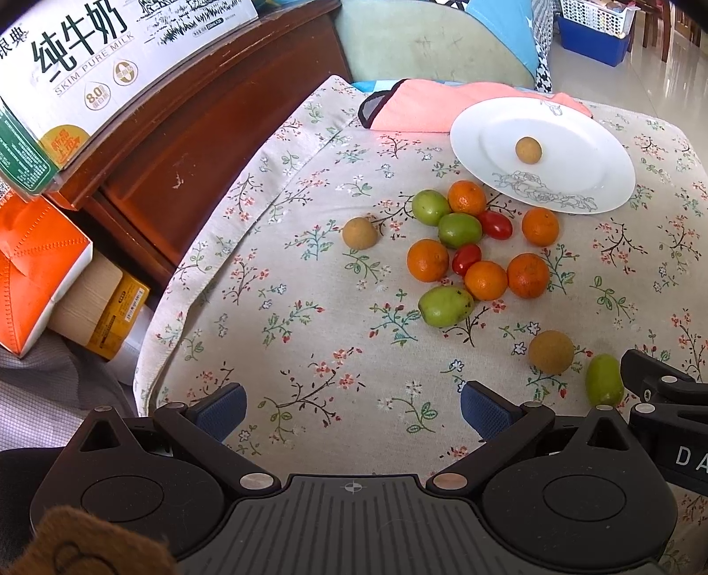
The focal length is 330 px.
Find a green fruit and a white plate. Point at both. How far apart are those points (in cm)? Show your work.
Green fruit: at (443, 306), depth: about 21.1 cm
White plate: at (583, 172), depth: about 25.5 cm
Difference across the image: about 22.0 cm
Depth difference = 25.5 - 21.1 = 4.4 cm
Straight-line distance = sqrt(difference across the image^2 + depth difference^2) = sqrt(22.0^2 + 4.4^2) = 22.4 cm
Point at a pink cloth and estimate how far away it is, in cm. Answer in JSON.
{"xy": [421, 104], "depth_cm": 34.2}
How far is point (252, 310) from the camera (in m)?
0.283
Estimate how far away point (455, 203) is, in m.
0.254
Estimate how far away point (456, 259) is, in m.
0.235
